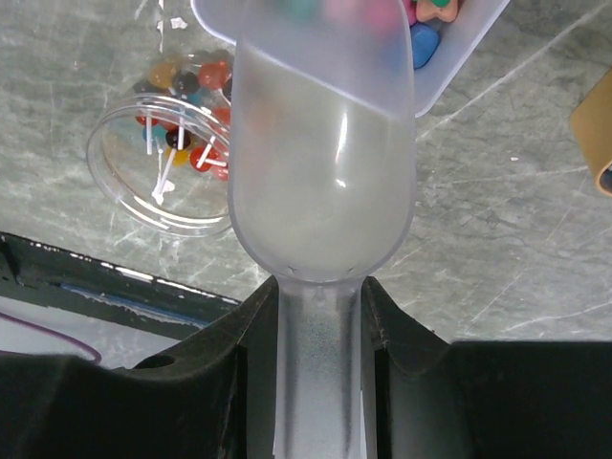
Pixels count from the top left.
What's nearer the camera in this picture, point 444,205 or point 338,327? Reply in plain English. The nearer to the camera, of point 444,205 and point 338,327, is point 338,327.
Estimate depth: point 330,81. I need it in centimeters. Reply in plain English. The camera sees point 330,81 at a depth of 12.2 cm.
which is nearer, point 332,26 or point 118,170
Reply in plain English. Between point 332,26 and point 118,170, the one that comes first in depth is point 332,26.
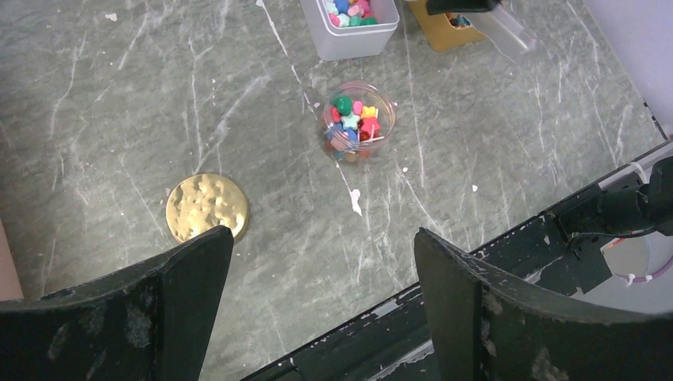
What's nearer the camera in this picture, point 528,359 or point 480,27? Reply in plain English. The nearer to the camera, of point 528,359 and point 480,27, is point 528,359.
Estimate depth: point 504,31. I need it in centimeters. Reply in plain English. The camera sees point 504,31 at a depth of 32.2 cm.
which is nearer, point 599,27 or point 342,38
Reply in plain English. Between point 599,27 and point 342,38, the one that comes first in depth is point 342,38.
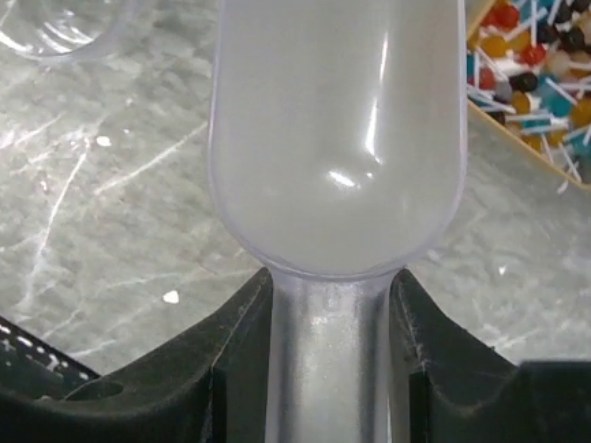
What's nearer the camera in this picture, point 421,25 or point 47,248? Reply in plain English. The nearer to the camera, of point 421,25 and point 47,248, is point 421,25.
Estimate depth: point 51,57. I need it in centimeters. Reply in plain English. The camera sees point 51,57 at a depth of 36.1 cm.
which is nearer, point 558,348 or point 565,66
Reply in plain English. Between point 558,348 and point 565,66, the one that comes first in depth is point 565,66.
